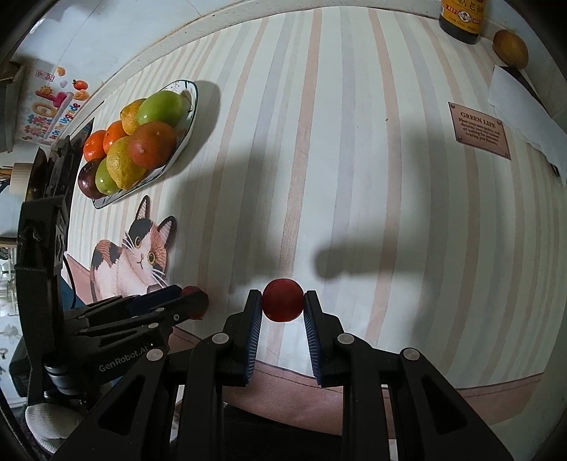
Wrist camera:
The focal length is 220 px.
- Tell me the distance from the viewpoint to the point at (410, 315).
- 6 inches
- What's the range from the camera to the point at (329, 188)?
- 7 inches
- Tell me the distance from the camera to the point at (280, 299).
- 5 inches
- What is the depth value of the point at (393, 243)?
- 6 inches
- the point at (401, 206) vs the point at (233, 393), which is further away
- the point at (233, 393)
